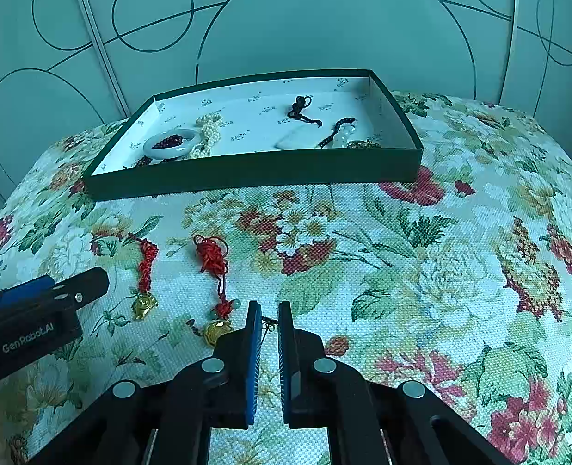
If you measured from the camera, would the spot at pixel (210, 138) or the spot at pixel (132, 60) be closer?
Going with the spot at pixel (210, 138).

Find the distance between the spot at pixel (393, 141) and the camera.
Somewhere near 26.8 cm.

ok so the spot at pixel (489, 158) and the spot at pixel (316, 282), which one is further away from the camera in this shot
Farther: the spot at pixel (489, 158)

Now determine: the spot at pixel (449, 290) or the spot at pixel (415, 136), which is farther from the camera?
It's the spot at pixel (415, 136).

